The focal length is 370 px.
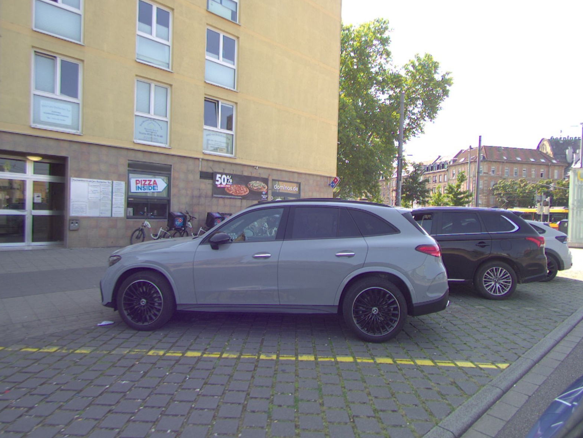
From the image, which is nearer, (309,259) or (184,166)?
(309,259)

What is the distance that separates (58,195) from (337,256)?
13.0 meters

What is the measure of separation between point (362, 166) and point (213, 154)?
16.4 m

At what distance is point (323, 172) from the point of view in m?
19.4

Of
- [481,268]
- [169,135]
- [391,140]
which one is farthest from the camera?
[391,140]

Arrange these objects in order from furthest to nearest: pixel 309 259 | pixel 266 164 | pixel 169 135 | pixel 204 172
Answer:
pixel 266 164
pixel 204 172
pixel 169 135
pixel 309 259

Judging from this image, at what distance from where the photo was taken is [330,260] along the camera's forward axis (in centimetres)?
440

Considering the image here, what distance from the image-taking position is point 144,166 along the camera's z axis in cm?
1291

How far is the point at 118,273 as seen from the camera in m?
4.57

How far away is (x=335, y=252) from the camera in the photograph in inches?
175

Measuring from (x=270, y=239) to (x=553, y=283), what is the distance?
289 inches

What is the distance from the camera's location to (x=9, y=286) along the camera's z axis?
637 cm

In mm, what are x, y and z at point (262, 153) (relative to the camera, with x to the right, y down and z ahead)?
(-1309, -2818, 16494)

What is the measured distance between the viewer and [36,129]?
10.3 meters

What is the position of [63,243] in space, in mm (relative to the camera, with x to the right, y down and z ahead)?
(-7304, 761, 11435)

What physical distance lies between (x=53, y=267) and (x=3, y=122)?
4763 mm

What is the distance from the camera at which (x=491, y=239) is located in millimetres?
6953

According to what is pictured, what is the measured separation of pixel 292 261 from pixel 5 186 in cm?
2229

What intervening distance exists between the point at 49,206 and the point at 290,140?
10.8 meters

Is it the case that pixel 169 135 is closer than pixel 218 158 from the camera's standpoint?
Yes

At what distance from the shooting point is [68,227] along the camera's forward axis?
11.1m

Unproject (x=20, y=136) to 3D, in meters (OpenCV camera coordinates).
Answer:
(-7.77, -2.28, 10.12)
